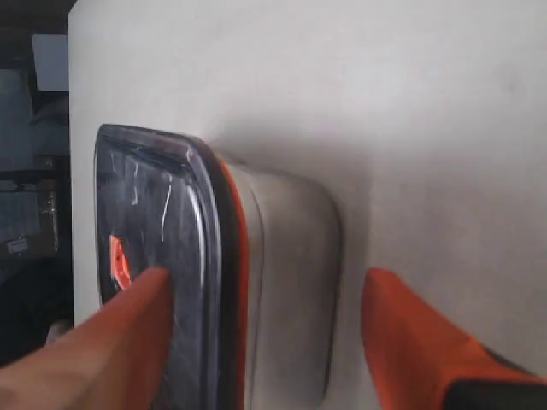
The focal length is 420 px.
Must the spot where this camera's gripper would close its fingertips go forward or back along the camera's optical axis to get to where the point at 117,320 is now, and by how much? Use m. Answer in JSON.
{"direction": "back", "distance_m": 0.035}

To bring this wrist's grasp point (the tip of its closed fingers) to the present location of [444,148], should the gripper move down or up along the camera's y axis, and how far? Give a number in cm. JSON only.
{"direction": "up", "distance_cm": 4.6}

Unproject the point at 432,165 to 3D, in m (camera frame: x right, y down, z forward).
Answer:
(0.060, -0.008, 0.158)

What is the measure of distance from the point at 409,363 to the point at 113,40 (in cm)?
60.6

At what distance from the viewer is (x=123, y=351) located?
83mm

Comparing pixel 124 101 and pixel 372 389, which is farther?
pixel 124 101

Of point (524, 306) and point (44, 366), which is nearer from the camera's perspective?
point (44, 366)

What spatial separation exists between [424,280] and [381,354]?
6.6 cm

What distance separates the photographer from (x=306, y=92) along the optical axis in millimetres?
222

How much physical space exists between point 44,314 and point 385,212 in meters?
1.147

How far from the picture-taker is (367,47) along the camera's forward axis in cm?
18.5

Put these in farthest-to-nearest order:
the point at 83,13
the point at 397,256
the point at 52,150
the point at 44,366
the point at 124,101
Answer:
the point at 52,150, the point at 83,13, the point at 124,101, the point at 397,256, the point at 44,366

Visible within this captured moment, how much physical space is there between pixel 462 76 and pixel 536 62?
24 mm

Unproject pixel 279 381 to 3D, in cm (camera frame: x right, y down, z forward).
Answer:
(0.3, 8.6, 18.6)

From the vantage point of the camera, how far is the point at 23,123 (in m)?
1.949

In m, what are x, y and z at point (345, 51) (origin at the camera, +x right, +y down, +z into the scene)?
(0.034, -0.063, 0.197)

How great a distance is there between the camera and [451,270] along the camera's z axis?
0.152 m

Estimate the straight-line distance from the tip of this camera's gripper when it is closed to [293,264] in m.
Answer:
0.057

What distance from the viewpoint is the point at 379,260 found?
0.180 metres

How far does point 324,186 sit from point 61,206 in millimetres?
2072

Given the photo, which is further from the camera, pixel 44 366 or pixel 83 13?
pixel 83 13

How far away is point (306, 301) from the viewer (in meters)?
0.186

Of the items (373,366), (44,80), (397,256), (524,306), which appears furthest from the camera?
(44,80)

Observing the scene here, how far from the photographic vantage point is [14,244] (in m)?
2.084

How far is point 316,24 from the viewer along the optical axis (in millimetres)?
214

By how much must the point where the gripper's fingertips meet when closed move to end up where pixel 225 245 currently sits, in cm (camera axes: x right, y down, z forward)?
(-1.4, -1.3, 1.1)

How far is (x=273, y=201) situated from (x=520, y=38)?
3.99 inches
